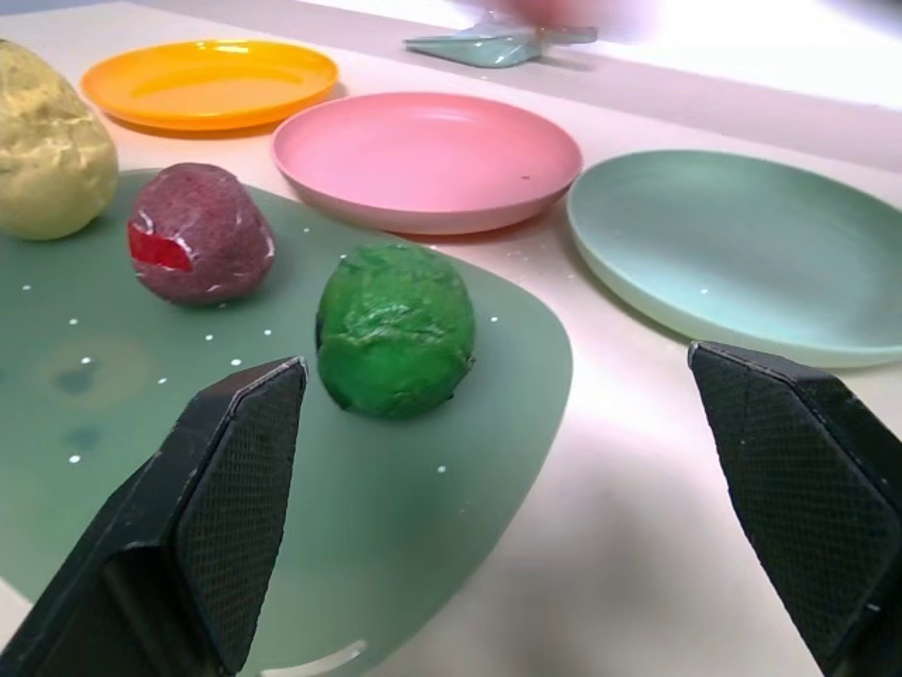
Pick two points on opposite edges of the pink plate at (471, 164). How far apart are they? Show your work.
Physical size ≈ 18.6 cm
Edge pixels: (278, 164), (581, 164)
Apparent size = 581 − 278 = 303 px
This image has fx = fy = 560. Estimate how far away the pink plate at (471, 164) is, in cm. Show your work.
Depth = focal length × physical size / apparent size = 560 × 18.6 / 303 = 34.4 cm
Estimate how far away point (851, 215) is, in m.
0.318
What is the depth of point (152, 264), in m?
0.218
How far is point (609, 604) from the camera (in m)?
0.153
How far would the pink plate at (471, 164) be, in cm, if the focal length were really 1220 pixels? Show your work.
Depth = focal length × physical size / apparent size = 1220 × 18.6 / 303 = 74.9 cm
